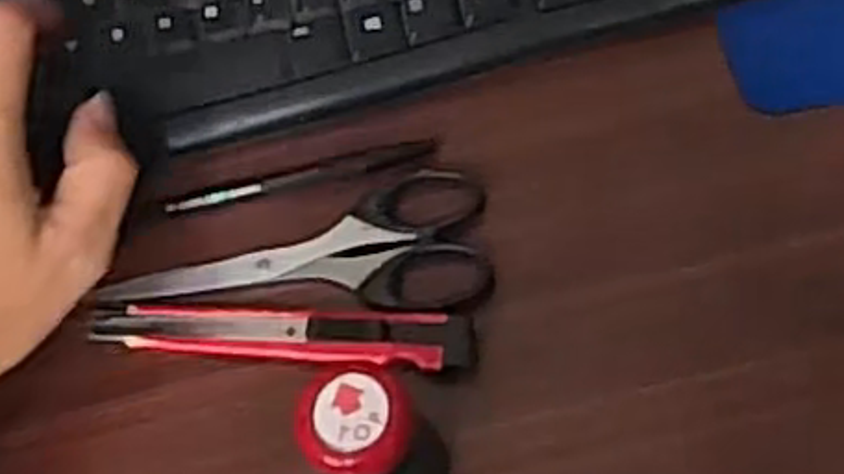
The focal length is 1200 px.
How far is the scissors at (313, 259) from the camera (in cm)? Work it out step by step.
Opposite edges: (95, 291), (488, 289)
Real size across the line of sight ≈ 15.0 cm
Size in pixels = √((488 - 95)² + (291 - 289)²) = 393 px
Depth = focal length · real size / size in pixels = 1200 · 15.0 / 393 = 45.8 cm
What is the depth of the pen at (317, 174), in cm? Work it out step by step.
Opposite edges: (161, 207), (438, 145)
Real size across the line of sight ≈ 11.3 cm
Size in pixels = √((438 - 161)² + (207 - 145)²) = 284 px
Depth = focal length · real size / size in pixels = 1200 · 11.3 / 284 = 47.7 cm
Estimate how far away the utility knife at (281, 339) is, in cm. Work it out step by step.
Opposite edges: (90, 331), (475, 344)
Real size across the line of sight ≈ 14.2 cm
Size in pixels = √((475 - 90)² + (344 - 331)²) = 385 px
Depth = focal length · real size / size in pixels = 1200 · 14.2 / 385 = 44.3 cm
